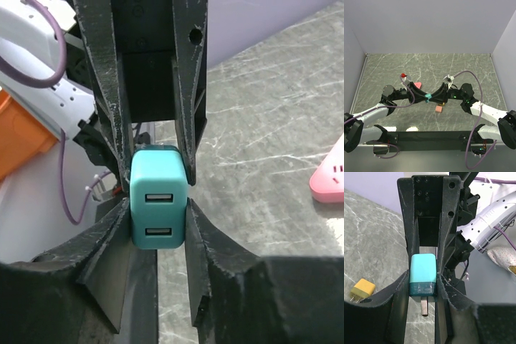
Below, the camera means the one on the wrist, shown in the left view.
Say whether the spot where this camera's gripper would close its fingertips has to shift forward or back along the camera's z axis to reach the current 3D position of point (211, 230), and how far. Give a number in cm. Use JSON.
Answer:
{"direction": "back", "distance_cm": 4.8}

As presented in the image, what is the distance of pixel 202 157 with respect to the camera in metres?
0.486

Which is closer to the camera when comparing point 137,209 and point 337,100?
point 137,209

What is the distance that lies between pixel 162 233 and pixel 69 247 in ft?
0.182

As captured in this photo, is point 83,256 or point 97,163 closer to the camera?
point 83,256

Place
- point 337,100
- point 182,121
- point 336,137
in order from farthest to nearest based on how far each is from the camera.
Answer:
1. point 337,100
2. point 336,137
3. point 182,121

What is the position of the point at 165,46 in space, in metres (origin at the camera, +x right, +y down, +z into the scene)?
(-0.004, -0.075, 0.166)

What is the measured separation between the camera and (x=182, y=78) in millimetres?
152

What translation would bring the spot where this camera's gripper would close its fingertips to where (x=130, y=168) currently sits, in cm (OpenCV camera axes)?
(-1.4, -1.9, 0.1)

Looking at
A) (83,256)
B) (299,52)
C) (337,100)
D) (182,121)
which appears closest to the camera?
(83,256)

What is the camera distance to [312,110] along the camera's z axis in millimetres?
429

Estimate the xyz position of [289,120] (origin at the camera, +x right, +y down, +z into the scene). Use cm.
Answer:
(18.2, -8.0, 44.0)

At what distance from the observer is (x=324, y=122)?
0.404 m

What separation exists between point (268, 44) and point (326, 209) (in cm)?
41.9

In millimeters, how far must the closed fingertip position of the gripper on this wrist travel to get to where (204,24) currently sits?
103

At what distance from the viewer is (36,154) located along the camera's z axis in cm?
85.8

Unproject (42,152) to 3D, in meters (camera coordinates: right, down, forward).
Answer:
(-0.386, -0.058, 0.826)

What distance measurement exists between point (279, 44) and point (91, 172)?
0.485 metres

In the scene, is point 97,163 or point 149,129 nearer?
point 97,163

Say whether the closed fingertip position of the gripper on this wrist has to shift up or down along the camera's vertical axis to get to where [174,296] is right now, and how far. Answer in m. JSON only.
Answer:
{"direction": "down", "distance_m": 0.138}

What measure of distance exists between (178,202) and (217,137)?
0.385 metres

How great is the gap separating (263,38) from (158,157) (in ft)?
2.135

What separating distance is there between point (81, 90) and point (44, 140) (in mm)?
434

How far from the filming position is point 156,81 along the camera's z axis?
0.180m

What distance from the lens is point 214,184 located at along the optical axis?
437 mm

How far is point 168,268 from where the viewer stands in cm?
38.3

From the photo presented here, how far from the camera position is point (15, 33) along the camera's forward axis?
30.9 cm
